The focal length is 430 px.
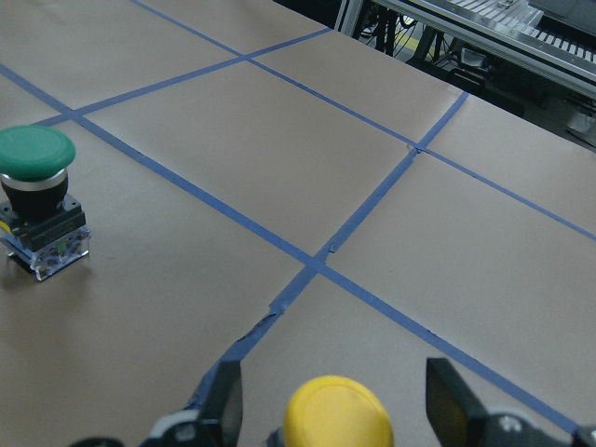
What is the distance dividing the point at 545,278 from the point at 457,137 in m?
0.213

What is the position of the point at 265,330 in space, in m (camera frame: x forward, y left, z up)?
(0.251, 0.019, -0.061)

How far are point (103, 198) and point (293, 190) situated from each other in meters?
0.143

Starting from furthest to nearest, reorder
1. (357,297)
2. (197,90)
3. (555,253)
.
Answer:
(197,90)
(555,253)
(357,297)

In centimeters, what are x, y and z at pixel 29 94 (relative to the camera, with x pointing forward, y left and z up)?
(36.0, 22.6, 10.9)

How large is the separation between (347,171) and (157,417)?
0.263 metres

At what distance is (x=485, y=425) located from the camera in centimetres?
10.9

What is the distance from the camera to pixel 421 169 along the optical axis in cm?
43.3

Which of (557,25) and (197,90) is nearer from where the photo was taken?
(197,90)

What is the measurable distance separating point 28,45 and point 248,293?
1.147 feet

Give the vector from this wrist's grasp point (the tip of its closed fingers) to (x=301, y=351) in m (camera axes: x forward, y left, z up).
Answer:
(0.086, 0.011, -0.014)

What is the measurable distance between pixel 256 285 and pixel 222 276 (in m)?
0.022

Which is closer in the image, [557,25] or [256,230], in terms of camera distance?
[256,230]

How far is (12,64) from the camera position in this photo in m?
0.385

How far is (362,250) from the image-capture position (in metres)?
0.322

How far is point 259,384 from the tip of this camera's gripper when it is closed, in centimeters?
7.8

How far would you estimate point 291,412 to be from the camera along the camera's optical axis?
0.139 m

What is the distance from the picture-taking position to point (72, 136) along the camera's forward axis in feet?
1.091

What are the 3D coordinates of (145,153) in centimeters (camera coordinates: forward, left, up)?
(34.0, 12.1, 5.7)

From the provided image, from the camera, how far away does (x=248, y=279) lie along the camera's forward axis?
274 millimetres

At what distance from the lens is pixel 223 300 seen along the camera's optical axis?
0.847 feet

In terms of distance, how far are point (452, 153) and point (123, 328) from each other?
382 millimetres

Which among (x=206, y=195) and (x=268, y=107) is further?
(x=268, y=107)

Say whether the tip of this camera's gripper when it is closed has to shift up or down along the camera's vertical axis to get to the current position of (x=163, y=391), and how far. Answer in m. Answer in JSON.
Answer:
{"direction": "down", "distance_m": 0.024}

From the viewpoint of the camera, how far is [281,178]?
14.28 inches

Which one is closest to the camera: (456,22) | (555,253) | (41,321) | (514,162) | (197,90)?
(41,321)

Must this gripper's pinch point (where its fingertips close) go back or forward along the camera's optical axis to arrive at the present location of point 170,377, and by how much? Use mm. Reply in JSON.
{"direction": "forward", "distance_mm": 56}
